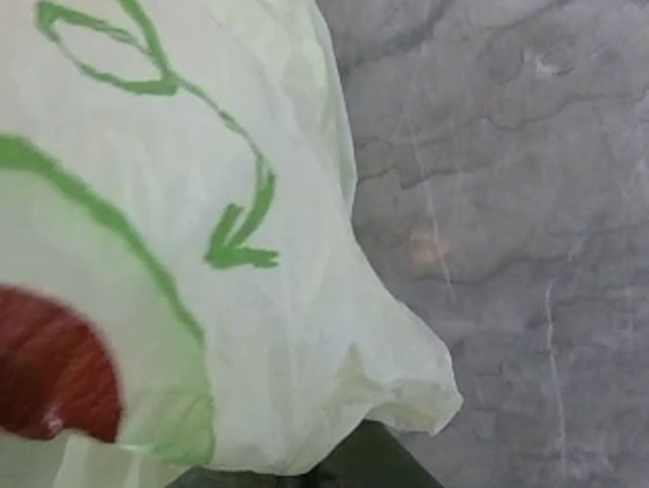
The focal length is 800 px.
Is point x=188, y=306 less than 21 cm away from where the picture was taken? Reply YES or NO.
YES.
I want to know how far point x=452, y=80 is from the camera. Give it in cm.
14.4 cm.
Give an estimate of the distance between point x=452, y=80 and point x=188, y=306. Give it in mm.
65 mm.
